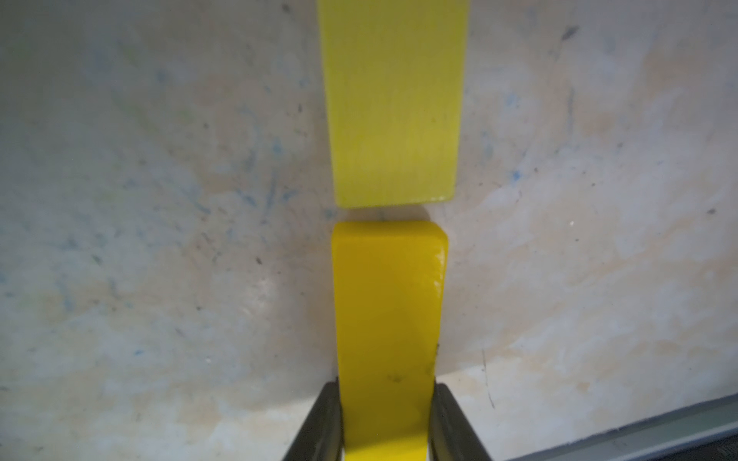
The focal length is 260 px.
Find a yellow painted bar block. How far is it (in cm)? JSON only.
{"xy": [396, 362], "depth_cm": 7.4}
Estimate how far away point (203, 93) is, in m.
0.06
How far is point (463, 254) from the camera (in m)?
0.08
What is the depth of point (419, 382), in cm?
7.6
